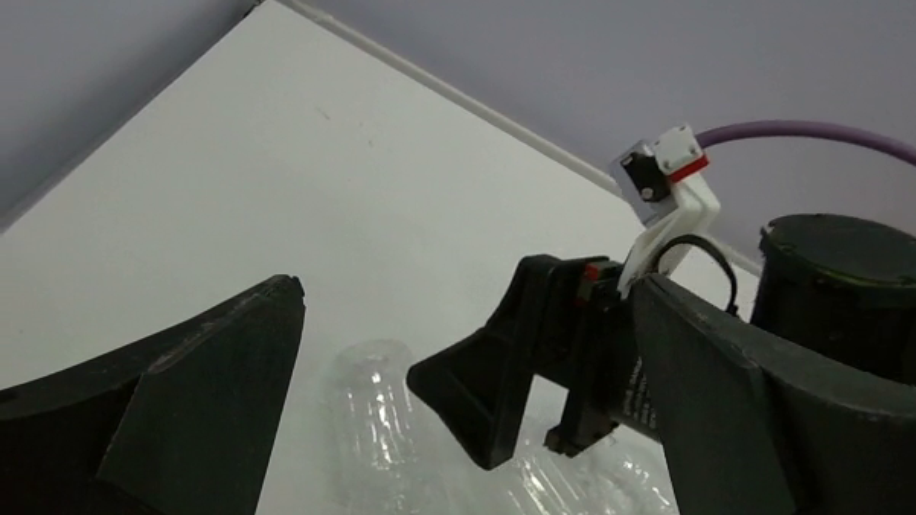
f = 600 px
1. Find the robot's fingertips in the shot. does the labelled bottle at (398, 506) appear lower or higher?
lower
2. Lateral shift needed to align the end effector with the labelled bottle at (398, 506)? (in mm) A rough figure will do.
left by 59
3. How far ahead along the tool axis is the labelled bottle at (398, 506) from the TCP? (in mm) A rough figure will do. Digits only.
25
